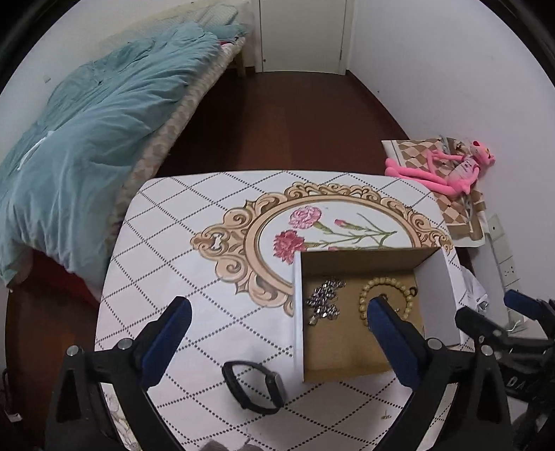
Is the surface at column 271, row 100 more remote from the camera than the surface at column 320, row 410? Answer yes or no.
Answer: Yes
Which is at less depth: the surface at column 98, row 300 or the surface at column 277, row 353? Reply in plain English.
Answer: In the depth comparison of the surface at column 98, row 300 and the surface at column 277, row 353, the closer one is the surface at column 277, row 353.
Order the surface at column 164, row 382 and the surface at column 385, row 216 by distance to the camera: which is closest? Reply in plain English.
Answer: The surface at column 164, row 382 and the surface at column 385, row 216 differ in depth, and the closer of them is the surface at column 164, row 382.
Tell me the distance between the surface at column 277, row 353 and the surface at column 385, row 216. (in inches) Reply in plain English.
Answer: The vector from the surface at column 277, row 353 to the surface at column 385, row 216 has a length of 9.9 in.
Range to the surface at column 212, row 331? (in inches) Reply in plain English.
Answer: From the lens, the surface at column 212, row 331 is about 8.8 in away.
